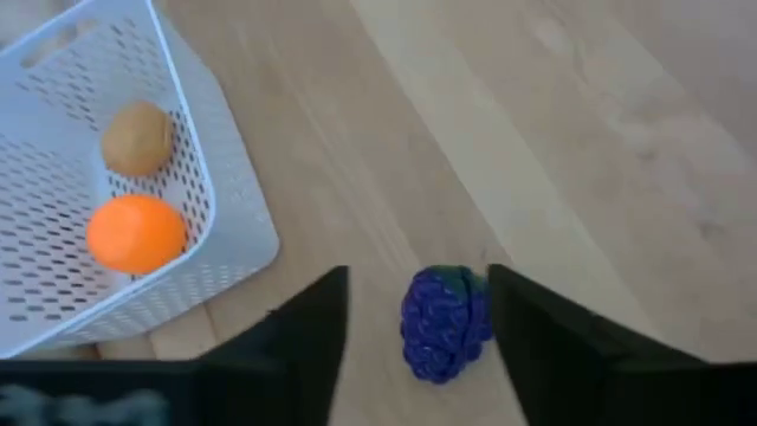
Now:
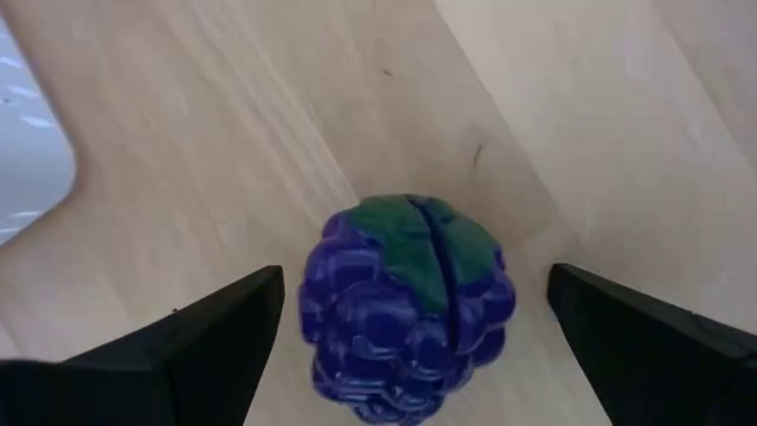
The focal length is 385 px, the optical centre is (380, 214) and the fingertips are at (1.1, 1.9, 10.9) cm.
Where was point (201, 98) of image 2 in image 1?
[346, 217]
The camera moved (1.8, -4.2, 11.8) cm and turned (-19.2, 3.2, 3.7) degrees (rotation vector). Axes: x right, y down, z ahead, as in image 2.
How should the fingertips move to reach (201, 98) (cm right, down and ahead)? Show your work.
Same point in image 1: (346, 217)
Lens distortion: small
With the camera's turn undone = (346, 217) rotated by (19.2, -3.2, -3.7) degrees = (317, 86)
Disparity in x = 317 − 201 = 116 px
Pixels from centre = 317 − 380 = -63 px
Depth = (focal length × move right − pixels from centre × move ahead) ÷ disparity = (385 × 1.8 − (-63) × 11.8) ÷ 116 = (693 − (-743.4)) ÷ 116 = 1436.4 ÷ 116 = 12.4 cm
Right of the camera = (x − centre x) × depth ÷ focal length = (201 − 380) × 12.4 ÷ 385 = -5.8 cm
Down from the camera = (y − centre y) × depth ÷ focal length = (98 − 214) × 12.4 ÷ 385 = -3.7 cm
From the fingertips = (right, down, depth) − fingertips = (-5.8, -3.7, 12.4) − (1.1, 1.9, 10.9) = (-6.9, -5.6, 1.5) cm
Between the fingers? no
